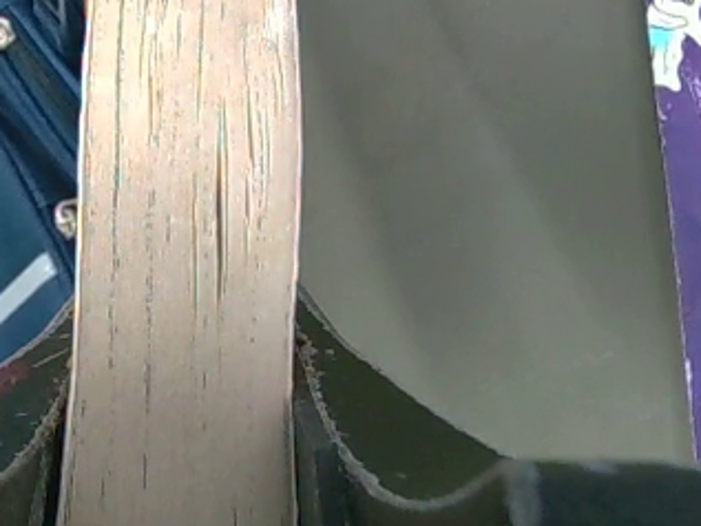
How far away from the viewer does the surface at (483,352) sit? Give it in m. I'd say 0.292 m.
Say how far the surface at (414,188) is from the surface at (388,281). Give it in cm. Approximately 3.3 cm.
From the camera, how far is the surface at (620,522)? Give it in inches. Its depth is about 1.4 in.
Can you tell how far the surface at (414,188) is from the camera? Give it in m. About 0.300 m from the camera.
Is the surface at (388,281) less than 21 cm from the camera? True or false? false
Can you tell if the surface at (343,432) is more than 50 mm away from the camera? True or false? true
